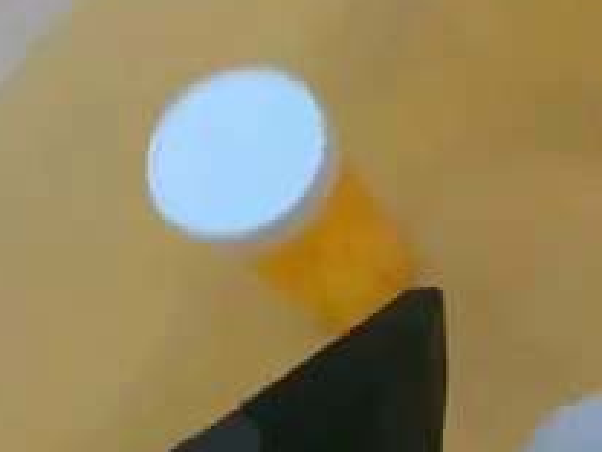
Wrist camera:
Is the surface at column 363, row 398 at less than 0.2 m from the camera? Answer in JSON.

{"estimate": true}

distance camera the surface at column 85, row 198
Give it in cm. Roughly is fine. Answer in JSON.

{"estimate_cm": 22}

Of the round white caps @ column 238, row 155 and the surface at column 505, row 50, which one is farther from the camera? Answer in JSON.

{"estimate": "surface at column 505, row 50"}

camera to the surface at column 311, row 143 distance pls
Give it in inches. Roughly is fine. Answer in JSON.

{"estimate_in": 5}

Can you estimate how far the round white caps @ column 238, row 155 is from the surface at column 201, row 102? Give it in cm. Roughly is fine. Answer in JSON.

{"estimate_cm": 1}

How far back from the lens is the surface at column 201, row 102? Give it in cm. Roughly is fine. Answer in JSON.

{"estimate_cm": 14}

